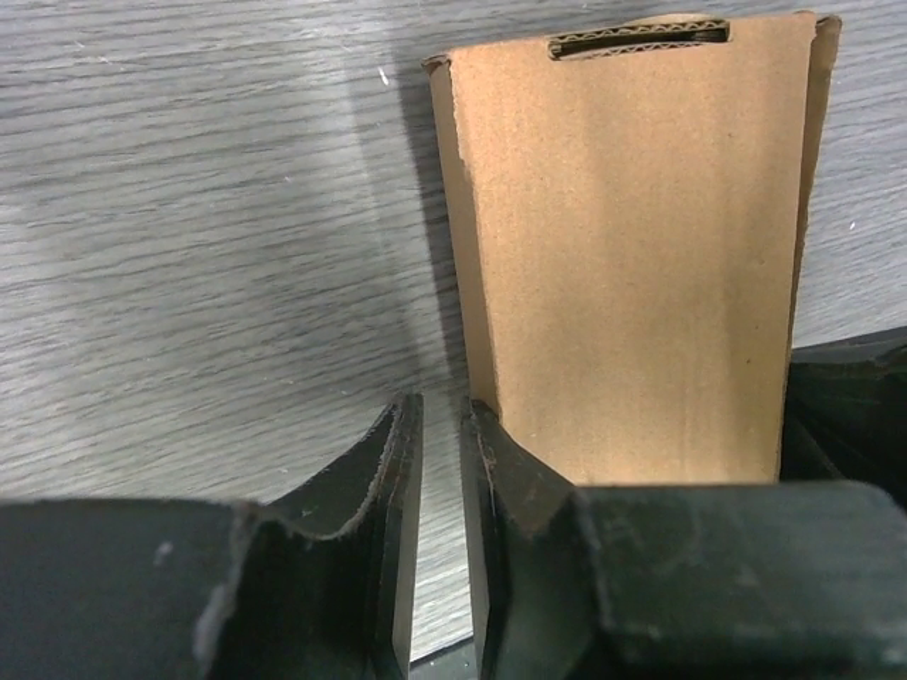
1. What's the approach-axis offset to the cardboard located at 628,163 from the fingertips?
about 2.5 cm
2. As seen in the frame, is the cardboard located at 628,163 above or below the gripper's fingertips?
above
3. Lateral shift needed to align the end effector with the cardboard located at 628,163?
right: 4.1 cm
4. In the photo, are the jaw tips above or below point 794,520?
above
